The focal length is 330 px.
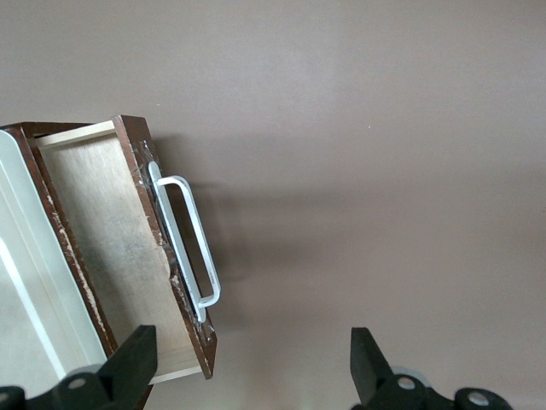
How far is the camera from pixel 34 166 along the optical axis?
0.312 metres

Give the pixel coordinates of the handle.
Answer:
(188, 248)

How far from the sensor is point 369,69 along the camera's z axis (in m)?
0.508

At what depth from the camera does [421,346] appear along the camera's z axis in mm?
655

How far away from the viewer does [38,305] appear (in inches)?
11.52

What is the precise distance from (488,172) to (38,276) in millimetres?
648

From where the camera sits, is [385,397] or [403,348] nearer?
[385,397]

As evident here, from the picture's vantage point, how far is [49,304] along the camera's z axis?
305 millimetres

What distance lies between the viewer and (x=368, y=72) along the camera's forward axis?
50.9 cm

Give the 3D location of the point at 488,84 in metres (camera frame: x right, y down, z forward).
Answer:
(0.338, -0.199, 0.522)

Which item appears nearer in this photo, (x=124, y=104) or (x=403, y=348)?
(x=124, y=104)

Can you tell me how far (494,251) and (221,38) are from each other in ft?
1.954

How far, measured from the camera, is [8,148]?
301mm

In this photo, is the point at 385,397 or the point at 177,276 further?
the point at 177,276

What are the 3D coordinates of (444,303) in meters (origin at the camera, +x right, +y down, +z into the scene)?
(0.324, 0.180, 0.630)

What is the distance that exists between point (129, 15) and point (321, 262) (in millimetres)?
491

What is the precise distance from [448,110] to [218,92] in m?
0.367

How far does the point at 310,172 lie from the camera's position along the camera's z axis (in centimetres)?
54.9
